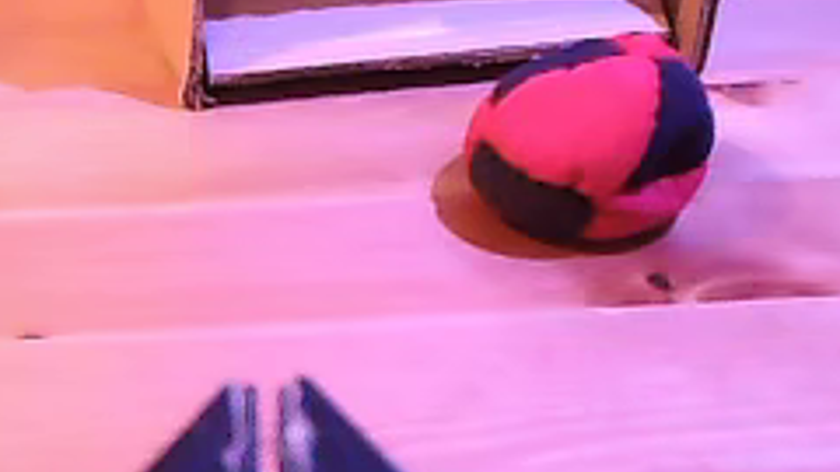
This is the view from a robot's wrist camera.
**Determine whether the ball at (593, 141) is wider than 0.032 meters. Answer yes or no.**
yes

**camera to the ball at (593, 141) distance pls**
about 35.3 centimeters

